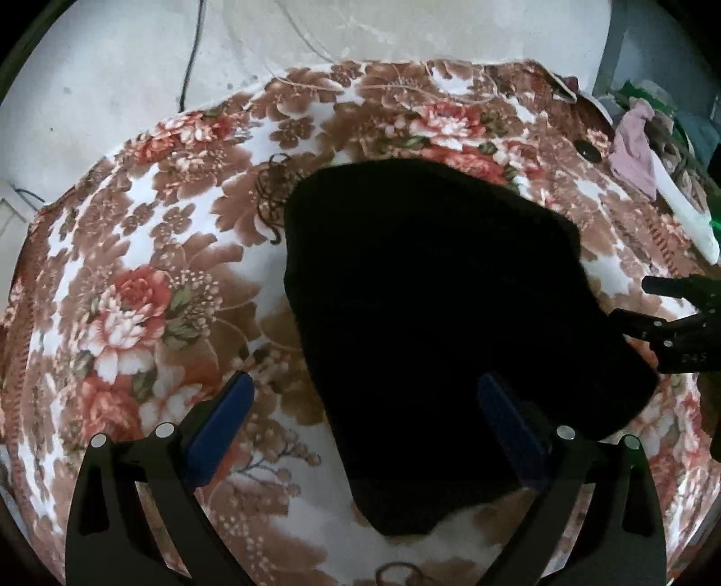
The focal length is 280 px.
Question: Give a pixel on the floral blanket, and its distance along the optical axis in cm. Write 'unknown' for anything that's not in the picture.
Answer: (x=149, y=280), 29.1 cm

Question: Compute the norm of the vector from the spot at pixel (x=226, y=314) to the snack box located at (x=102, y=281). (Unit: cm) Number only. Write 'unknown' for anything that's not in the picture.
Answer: unknown

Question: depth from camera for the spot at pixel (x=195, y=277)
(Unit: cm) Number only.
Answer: 29.2

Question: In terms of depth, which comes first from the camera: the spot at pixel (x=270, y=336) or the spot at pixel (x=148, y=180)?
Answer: spot at pixel (x=270, y=336)

